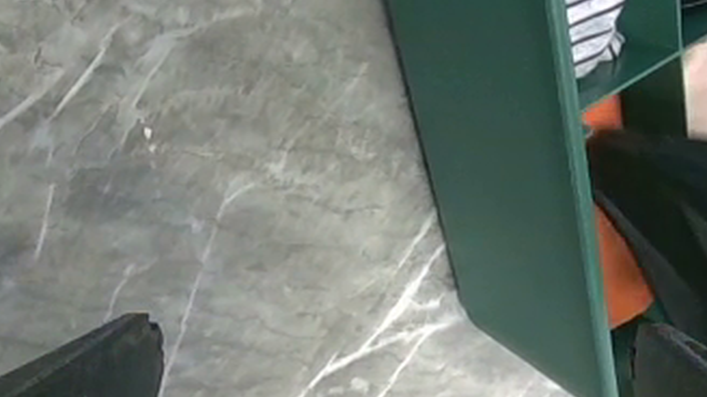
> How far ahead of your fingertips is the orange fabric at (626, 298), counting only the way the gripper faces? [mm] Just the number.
84
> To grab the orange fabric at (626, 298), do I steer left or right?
right
